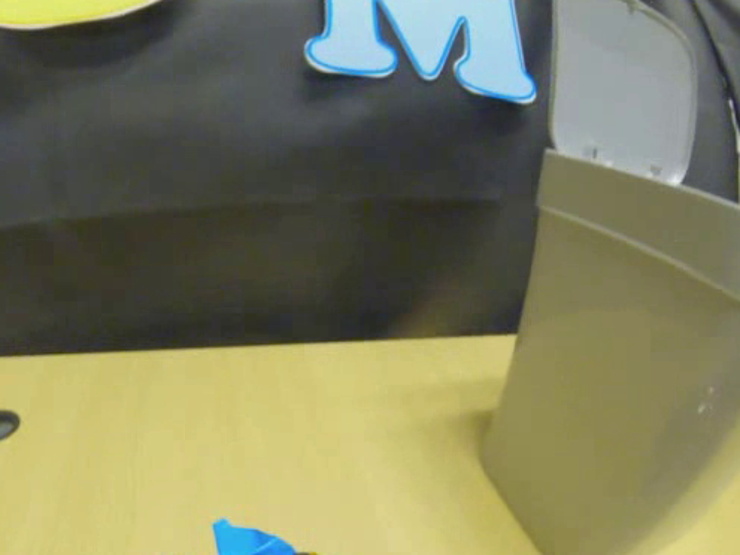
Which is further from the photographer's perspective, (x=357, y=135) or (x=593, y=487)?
(x=357, y=135)

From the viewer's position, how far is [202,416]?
41.1 cm

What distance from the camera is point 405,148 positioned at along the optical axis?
0.620 m

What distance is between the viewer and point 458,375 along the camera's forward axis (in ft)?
1.825

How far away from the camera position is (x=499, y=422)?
389 millimetres

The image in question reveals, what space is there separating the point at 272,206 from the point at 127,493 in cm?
40.5

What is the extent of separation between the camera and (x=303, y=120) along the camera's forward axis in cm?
55.8

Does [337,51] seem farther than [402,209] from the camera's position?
No

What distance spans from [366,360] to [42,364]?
390 millimetres

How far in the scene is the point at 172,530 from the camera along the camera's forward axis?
27.4cm

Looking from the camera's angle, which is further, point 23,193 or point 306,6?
point 306,6

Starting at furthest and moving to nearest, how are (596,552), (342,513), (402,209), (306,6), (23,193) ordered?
(402,209)
(306,6)
(23,193)
(342,513)
(596,552)

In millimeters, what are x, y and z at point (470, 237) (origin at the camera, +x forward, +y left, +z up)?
(705, -152, 70)

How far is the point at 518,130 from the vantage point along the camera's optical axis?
2.249 feet

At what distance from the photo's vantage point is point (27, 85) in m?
0.413

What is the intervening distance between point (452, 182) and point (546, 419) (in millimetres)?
426

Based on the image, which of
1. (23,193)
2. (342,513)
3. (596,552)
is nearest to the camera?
(596,552)

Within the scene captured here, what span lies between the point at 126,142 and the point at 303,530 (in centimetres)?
49.2

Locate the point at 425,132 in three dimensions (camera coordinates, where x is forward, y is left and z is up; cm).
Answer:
(62.5, -8.6, 22.4)

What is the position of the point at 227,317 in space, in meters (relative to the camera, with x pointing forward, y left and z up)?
(0.594, 0.183, -0.057)

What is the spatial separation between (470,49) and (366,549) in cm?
69.2

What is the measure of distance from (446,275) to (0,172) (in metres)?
0.618

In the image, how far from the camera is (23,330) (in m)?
0.486
